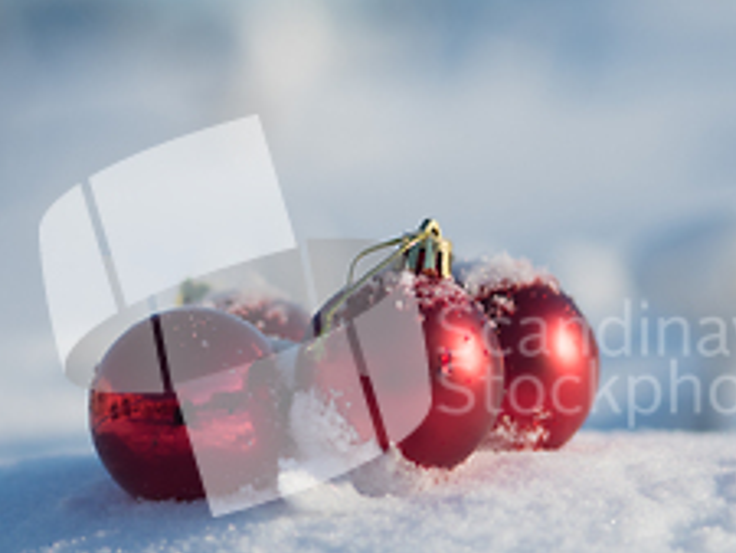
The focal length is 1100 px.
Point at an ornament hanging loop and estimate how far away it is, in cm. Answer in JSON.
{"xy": [403, 256], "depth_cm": 34.5}
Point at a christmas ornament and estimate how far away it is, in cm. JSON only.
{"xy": [433, 371], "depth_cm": 31.5}
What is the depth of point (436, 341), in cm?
31.8
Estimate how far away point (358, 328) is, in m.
0.322
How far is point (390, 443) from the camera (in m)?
0.328
